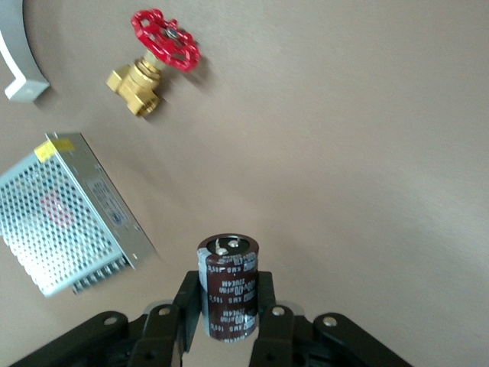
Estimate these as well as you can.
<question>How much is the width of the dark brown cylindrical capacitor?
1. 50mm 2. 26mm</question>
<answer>2</answer>
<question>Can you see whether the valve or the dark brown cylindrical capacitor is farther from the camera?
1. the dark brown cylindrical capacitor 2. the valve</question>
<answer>2</answer>
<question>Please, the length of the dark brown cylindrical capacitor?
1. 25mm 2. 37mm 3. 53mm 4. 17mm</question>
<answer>3</answer>
